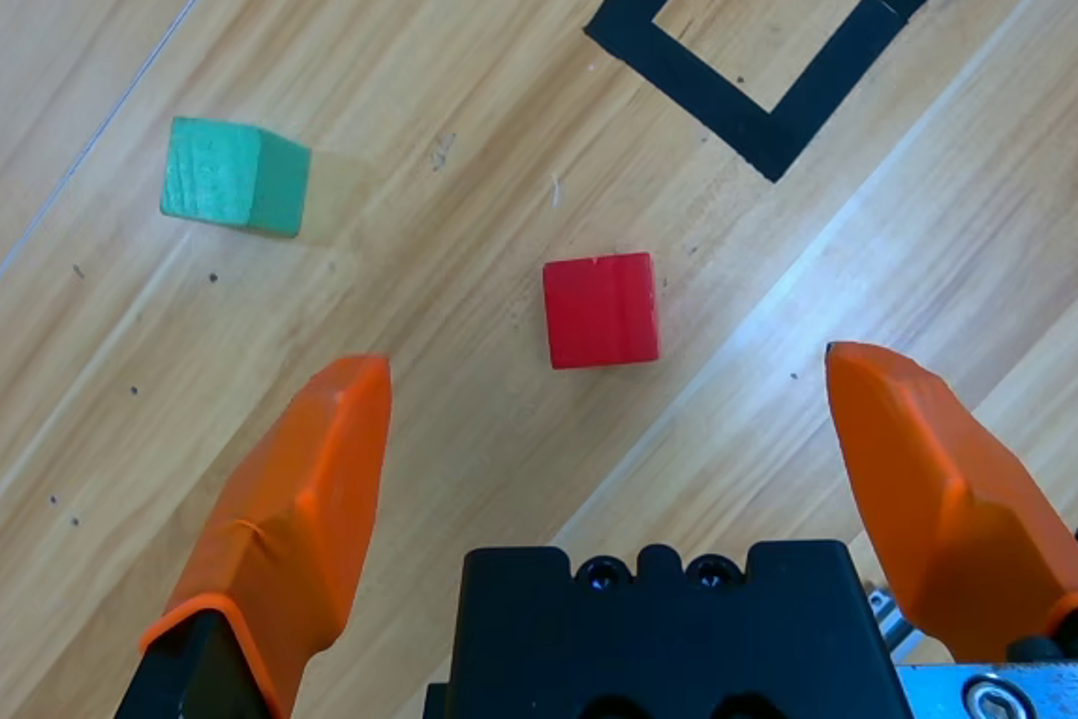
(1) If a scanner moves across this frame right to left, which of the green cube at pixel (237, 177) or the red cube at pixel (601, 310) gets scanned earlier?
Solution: the red cube
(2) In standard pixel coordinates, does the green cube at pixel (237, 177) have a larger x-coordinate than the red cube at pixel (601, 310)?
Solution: no
